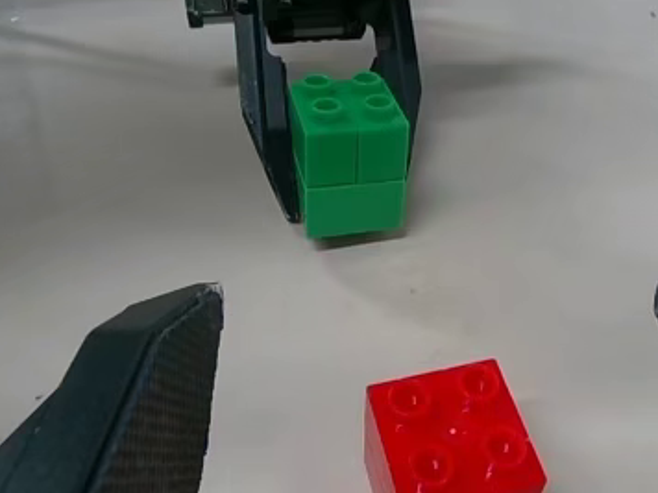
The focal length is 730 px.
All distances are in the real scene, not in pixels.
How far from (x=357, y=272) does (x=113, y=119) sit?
115 millimetres

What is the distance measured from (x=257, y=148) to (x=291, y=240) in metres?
0.030

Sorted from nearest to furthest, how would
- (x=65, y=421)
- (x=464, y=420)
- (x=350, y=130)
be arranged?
(x=65, y=421), (x=464, y=420), (x=350, y=130)

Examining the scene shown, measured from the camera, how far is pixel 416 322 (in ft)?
0.686

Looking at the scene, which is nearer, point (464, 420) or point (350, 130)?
point (464, 420)

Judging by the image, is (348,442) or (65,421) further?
(348,442)

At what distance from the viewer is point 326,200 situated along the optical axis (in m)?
0.212

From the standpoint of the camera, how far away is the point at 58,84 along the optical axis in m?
0.287

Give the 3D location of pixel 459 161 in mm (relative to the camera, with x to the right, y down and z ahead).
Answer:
(46, -30, 253)

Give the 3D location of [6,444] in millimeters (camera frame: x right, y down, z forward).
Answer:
(-28, 17, 66)

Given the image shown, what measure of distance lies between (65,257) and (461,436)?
0.137 m

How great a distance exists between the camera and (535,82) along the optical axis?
0.283 meters

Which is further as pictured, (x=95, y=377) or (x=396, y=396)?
(x=396, y=396)

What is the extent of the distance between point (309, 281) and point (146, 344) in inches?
5.62

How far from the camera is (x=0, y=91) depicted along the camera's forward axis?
0.285 meters

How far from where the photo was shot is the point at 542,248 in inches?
8.95

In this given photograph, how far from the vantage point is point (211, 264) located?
224 millimetres

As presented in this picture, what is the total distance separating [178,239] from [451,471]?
4.83 inches

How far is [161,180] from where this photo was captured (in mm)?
249

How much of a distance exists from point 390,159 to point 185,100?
10.5 centimetres

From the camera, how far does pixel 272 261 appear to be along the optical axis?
0.224 meters

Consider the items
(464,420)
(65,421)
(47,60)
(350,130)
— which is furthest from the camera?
(47,60)

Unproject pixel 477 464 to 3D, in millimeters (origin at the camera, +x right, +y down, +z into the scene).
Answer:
(29, 43, 143)
